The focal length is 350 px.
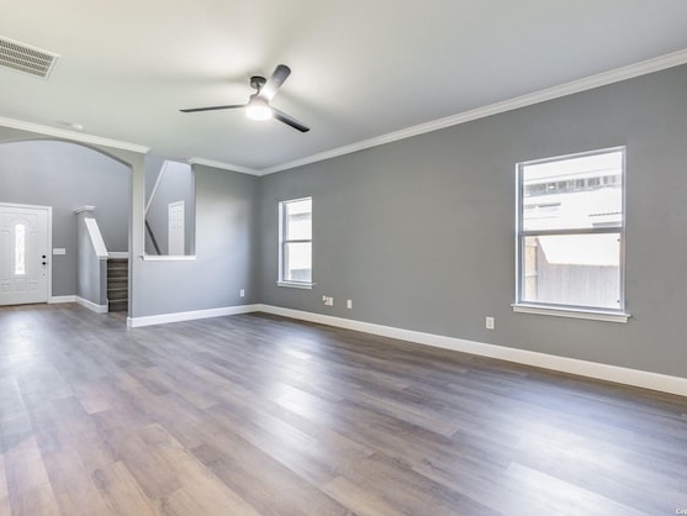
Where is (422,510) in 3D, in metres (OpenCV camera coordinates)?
(0.33, 1.08, 1.50)

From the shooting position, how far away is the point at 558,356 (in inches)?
133

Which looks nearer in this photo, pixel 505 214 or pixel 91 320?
pixel 505 214

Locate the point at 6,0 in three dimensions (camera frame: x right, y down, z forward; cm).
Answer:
(-211, -161, 214)

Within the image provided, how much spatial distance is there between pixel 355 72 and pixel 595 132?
7.20 feet

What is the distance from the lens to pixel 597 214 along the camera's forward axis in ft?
10.7

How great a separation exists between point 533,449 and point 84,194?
385 inches

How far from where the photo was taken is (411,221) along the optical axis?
4453 millimetres

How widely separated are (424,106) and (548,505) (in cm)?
348

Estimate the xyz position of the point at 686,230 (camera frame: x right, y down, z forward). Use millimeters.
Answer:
(2672, -217, 2825)

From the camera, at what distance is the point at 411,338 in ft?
14.5

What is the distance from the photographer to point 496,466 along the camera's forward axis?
1.84 m

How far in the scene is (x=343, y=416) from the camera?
2.35m

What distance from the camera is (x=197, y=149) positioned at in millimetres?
5219

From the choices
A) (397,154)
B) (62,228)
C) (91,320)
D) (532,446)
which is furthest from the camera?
(62,228)

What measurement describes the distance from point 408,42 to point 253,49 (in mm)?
1176

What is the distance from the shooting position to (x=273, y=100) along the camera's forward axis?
3602 millimetres

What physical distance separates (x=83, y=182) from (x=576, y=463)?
10.1 meters

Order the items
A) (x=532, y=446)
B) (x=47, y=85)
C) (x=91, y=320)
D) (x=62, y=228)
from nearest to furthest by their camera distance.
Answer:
(x=532, y=446) < (x=47, y=85) < (x=91, y=320) < (x=62, y=228)

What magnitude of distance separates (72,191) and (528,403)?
9.69 metres

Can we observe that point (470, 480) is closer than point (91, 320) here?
Yes

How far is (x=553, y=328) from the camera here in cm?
340
